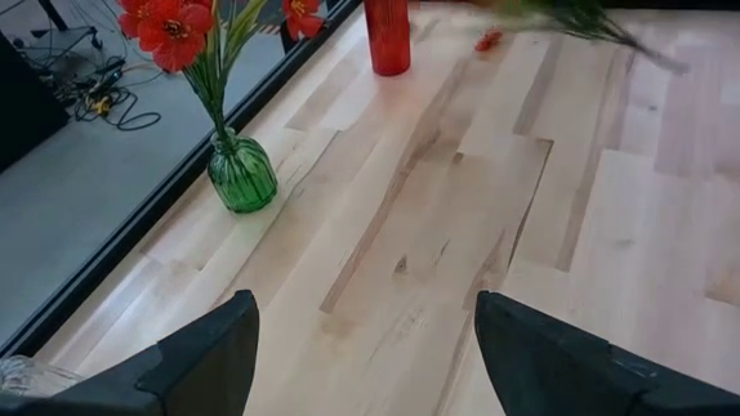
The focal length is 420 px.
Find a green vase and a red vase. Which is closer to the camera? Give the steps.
Green vase: pixel (240, 169), depth ≈ 42.0 cm
Red vase: pixel (388, 45), depth ≈ 52.4 cm
Compare the depths: 42.0 < 52.4
Closer: green vase
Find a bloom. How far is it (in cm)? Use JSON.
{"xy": [174, 30], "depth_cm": 19.5}
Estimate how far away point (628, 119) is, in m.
0.423
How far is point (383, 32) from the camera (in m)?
0.512
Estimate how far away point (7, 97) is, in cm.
213.4
